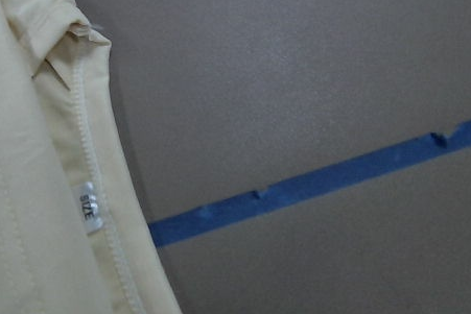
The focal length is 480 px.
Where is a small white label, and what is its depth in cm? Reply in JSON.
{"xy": [86, 195], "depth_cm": 19.1}
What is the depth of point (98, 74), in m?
0.215
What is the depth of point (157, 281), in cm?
17.0
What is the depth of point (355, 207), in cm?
18.0
